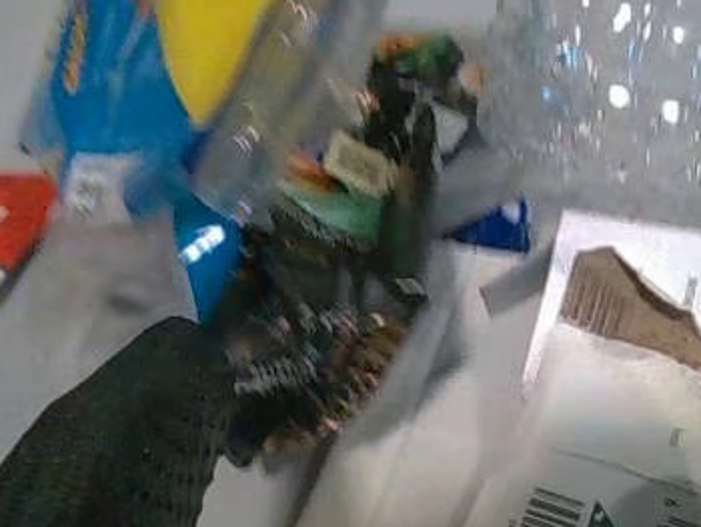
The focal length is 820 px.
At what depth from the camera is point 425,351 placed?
0.513ft

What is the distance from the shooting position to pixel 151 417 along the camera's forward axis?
7.8 cm

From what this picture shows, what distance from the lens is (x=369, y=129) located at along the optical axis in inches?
6.16

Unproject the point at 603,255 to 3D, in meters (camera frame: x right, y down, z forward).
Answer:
(0.048, -0.001, 0.148)

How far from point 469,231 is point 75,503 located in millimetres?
125

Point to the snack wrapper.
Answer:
(233, 3)

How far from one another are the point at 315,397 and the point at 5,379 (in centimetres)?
9.3

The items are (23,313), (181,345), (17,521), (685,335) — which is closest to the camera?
(17,521)

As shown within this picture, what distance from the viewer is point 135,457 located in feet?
0.241

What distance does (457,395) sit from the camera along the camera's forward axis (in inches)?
5.84

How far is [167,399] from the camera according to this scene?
8.2 centimetres

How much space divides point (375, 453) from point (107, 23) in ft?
0.319

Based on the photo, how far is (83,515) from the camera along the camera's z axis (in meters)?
0.065

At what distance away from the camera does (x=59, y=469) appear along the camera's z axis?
0.227 feet

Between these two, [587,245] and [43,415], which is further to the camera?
[587,245]

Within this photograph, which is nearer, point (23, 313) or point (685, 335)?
point (685, 335)

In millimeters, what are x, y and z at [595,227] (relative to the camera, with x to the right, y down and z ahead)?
(47, -7, 151)
